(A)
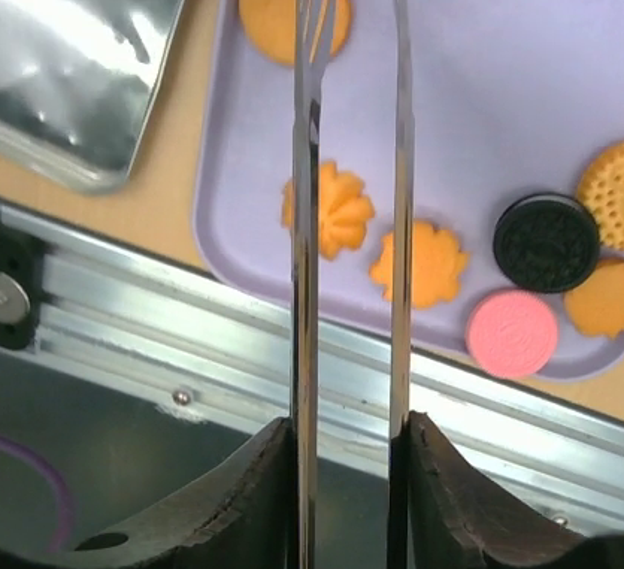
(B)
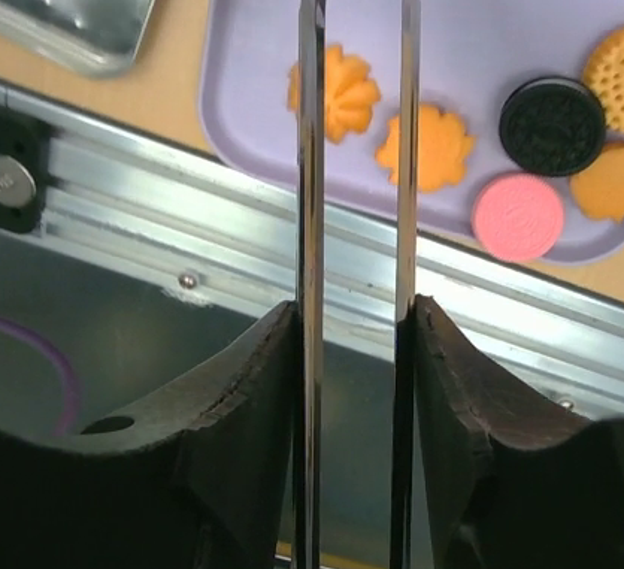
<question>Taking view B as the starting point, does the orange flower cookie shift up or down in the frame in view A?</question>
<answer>down</answer>
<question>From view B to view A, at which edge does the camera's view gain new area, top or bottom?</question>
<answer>top</answer>
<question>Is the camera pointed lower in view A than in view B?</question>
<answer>no</answer>
